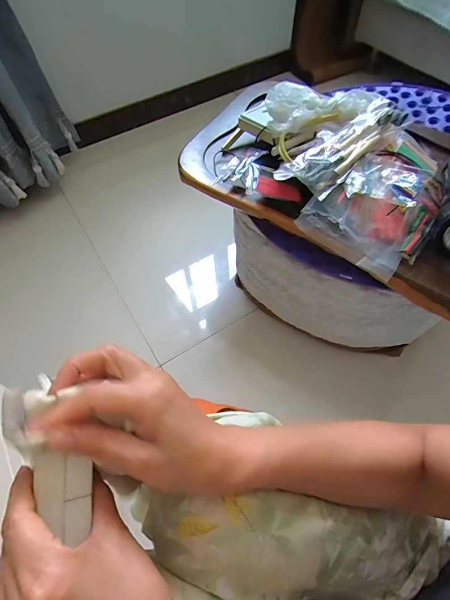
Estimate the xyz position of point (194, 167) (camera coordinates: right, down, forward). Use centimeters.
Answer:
(-5.6, -24.7, 61.8)

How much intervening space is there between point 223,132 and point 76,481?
62.9cm

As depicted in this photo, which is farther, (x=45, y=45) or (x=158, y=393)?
(x=45, y=45)

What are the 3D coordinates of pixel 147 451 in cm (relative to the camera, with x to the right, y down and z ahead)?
(-5.0, 9.7, 21.3)

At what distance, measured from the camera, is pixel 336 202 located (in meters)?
0.504

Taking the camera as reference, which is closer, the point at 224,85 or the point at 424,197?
the point at 424,197

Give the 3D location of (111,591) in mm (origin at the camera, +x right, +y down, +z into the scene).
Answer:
(-61, 158, 180)

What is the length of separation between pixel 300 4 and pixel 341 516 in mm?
1439

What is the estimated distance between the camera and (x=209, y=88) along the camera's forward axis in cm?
119.2

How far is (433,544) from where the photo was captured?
0.320m

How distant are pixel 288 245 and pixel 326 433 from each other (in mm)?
355

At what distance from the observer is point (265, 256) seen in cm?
65.8

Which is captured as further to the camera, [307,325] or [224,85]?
[224,85]

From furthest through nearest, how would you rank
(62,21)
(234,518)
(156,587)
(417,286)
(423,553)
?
(62,21) > (417,286) > (423,553) > (234,518) > (156,587)

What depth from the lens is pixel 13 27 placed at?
815mm

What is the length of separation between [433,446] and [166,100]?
129.7 cm

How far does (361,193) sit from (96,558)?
0.516 meters

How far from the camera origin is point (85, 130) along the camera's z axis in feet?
3.806

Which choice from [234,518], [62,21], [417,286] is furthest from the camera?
[62,21]

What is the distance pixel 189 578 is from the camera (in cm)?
24.1

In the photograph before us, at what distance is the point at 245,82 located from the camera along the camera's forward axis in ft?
4.380

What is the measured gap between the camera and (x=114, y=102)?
1.413 m

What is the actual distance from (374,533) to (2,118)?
1.130 meters
